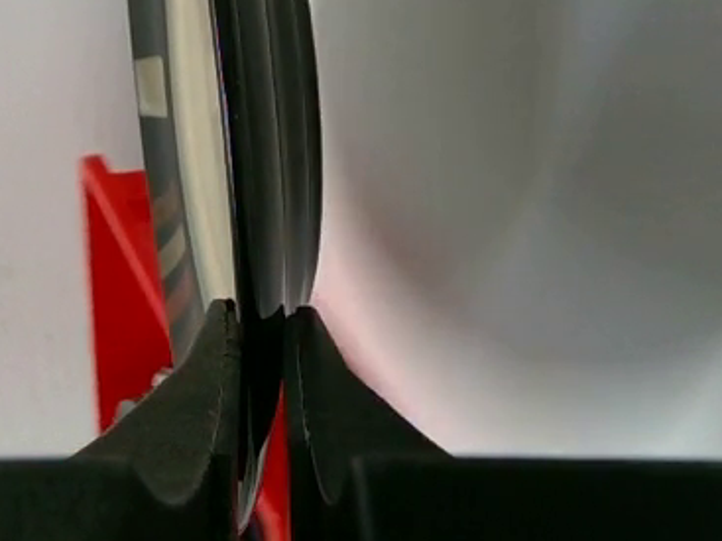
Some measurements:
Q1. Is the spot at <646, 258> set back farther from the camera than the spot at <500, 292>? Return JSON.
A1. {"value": false}

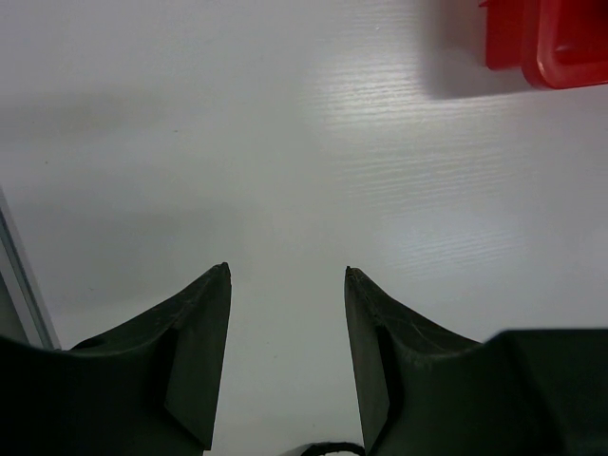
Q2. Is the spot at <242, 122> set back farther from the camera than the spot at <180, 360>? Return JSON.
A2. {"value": true}

